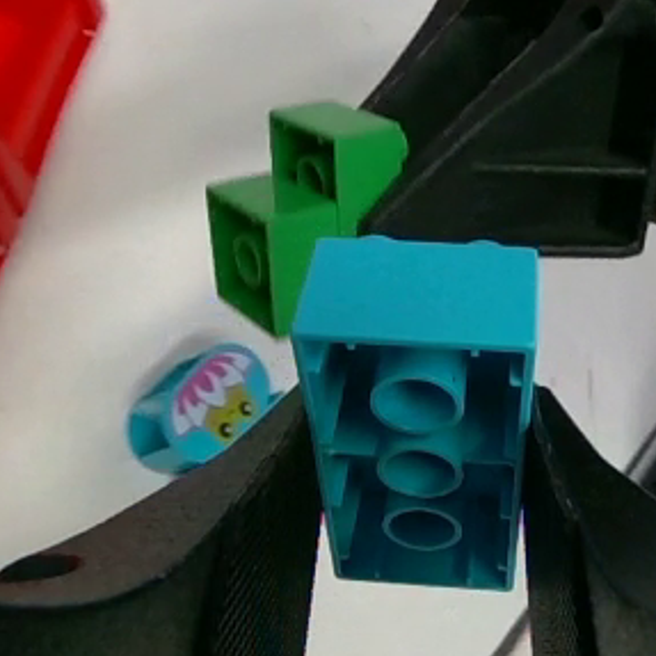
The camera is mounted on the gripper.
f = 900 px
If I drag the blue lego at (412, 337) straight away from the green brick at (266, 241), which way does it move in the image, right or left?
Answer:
right
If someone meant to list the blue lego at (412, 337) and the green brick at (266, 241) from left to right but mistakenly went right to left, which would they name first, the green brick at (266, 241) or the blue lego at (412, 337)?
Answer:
the blue lego
